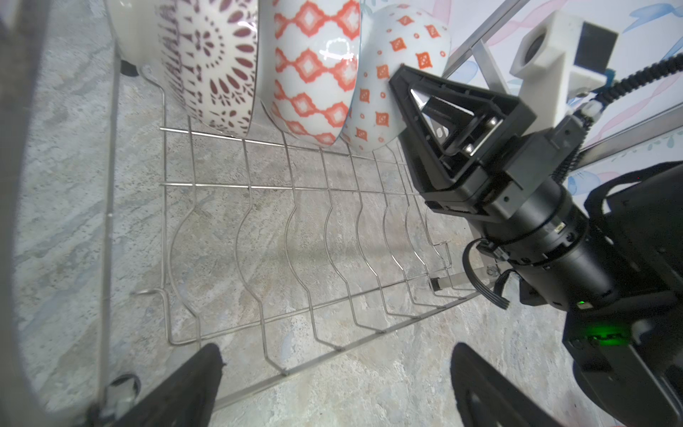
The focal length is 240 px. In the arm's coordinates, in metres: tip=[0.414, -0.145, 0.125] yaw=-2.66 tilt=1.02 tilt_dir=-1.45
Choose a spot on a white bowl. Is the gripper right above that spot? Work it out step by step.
White bowl: pixel (406, 37)
Where the gripper would land: (257, 351)
Offset right in the image ~ 0.035 m
Offset up in the image ~ 0.176 m
Image right, in the arm's axes = (cos(yaw), sin(yaw)) = (cos(-2.66), sin(-2.66)) = (-0.886, -0.463)
Image up, in the arm's axes = (-sin(yaw), cos(yaw)) = (0.463, -0.886)
Move = offset right * image right + offset up * image up = 0.035 * (-0.886, -0.463) + 0.176 * (0.463, -0.886) = (0.050, -0.172) m
Goal = tip + move = (0.414, -0.145) + (0.050, -0.172) = (0.464, -0.317) m
Distance to move = sqrt(0.050**2 + (-0.172)**2) = 0.179 m
Lined up (within 0.02 m)? 0.179 >= 0.02, so no
